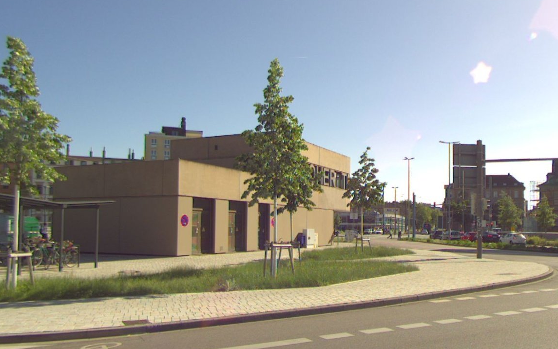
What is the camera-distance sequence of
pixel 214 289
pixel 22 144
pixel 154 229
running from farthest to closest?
pixel 154 229 → pixel 22 144 → pixel 214 289

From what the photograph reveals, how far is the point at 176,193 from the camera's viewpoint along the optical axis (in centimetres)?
2388

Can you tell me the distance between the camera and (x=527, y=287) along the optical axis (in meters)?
10.6

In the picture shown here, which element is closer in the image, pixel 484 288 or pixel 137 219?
pixel 484 288

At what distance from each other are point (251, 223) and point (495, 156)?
14651mm

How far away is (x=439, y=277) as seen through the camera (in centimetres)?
1251

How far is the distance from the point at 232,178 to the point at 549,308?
2123 centimetres

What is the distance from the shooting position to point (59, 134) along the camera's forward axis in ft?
40.2

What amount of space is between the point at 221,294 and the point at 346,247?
677 inches

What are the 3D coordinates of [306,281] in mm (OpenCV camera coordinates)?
(710, 2628, 12109)

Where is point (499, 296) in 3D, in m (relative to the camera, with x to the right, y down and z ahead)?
(4.57, 2.41, 9.39)

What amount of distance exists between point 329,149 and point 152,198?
18.6m

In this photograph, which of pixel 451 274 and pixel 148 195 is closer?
pixel 451 274

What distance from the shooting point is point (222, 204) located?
26.9 meters

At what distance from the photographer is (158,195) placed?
24.4 meters

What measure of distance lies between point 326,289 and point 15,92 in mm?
8608

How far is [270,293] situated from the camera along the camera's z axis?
33.7ft

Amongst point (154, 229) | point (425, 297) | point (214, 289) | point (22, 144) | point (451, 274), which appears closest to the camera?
point (425, 297)

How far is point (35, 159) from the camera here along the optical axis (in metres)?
11.6

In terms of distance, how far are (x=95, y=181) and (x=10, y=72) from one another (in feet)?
48.8

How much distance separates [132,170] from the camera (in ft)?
83.3

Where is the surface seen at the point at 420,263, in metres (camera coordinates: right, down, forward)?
(5.54, 3.35, 18.17)

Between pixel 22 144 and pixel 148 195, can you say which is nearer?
pixel 22 144
